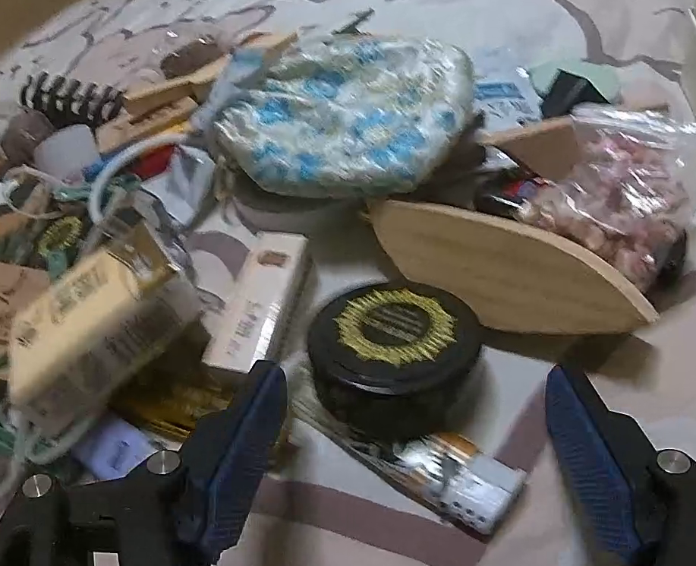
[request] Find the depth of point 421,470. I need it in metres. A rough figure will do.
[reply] The camera is 0.11 metres from point 421,470.
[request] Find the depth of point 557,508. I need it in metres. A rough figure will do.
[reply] The camera is 0.10 metres from point 557,508.
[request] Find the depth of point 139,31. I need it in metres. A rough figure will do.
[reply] The camera is 0.53 metres from point 139,31.
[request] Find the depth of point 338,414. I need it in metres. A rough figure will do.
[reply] The camera is 0.12 metres from point 338,414.
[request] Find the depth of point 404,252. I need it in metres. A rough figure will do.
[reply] The camera is 0.15 metres from point 404,252.
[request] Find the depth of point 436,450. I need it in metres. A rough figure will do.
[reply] The camera is 0.11 metres from point 436,450.
